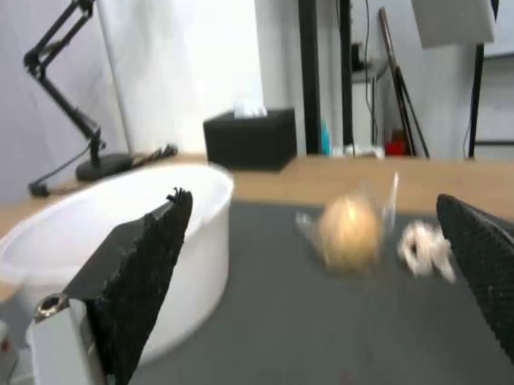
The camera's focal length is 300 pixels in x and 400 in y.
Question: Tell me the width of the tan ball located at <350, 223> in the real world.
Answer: 7.5 cm.

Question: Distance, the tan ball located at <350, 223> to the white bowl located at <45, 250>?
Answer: 33.9 cm.

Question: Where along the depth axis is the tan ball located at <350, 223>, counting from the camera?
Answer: 34.9 cm.

